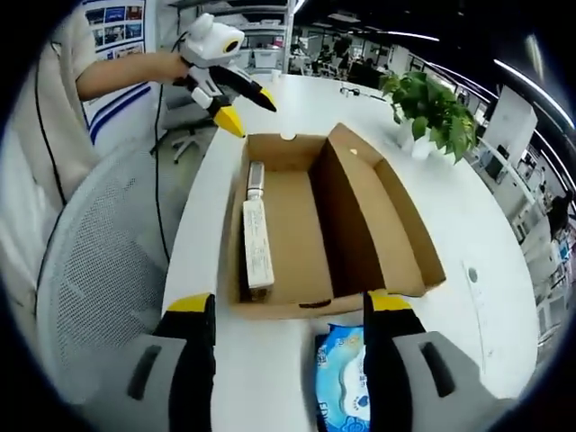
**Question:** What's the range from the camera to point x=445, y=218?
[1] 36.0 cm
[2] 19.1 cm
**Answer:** [1] 36.0 cm

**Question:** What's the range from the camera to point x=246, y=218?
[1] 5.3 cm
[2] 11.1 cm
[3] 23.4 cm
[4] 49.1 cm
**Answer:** [3] 23.4 cm

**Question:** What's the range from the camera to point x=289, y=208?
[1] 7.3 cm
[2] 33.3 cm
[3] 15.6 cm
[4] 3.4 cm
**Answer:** [2] 33.3 cm

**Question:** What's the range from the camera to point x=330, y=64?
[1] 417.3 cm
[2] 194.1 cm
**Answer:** [1] 417.3 cm

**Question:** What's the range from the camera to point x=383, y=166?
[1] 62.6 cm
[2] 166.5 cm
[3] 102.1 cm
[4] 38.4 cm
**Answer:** [4] 38.4 cm

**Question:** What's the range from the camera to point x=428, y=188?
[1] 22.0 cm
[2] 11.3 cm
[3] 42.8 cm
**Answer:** [3] 42.8 cm

